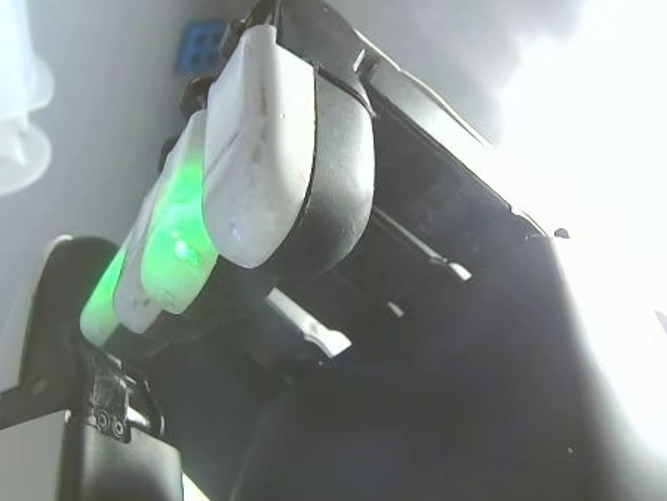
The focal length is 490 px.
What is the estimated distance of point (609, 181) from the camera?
0.412 m

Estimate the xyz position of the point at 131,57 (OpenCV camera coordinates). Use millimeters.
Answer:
(-165, -159, 413)

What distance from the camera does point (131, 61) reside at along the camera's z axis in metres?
0.416

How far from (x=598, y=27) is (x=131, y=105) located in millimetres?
394

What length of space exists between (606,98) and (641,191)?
0.089 m

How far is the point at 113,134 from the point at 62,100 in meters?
0.063

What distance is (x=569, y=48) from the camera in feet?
1.244

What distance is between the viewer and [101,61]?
394mm

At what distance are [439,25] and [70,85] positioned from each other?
0.983ft

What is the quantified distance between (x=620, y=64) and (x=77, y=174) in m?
0.461

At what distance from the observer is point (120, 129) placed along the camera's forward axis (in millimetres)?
454

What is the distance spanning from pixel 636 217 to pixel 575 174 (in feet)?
0.222

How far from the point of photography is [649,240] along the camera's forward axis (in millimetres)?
423

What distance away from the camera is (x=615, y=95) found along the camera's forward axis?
38.0 centimetres

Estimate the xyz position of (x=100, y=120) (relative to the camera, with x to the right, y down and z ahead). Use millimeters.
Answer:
(-196, -110, 429)

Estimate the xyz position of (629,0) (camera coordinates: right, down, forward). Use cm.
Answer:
(21.9, -18.5, 34.3)

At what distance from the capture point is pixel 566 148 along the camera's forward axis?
16.28 inches

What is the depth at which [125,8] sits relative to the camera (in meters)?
0.378
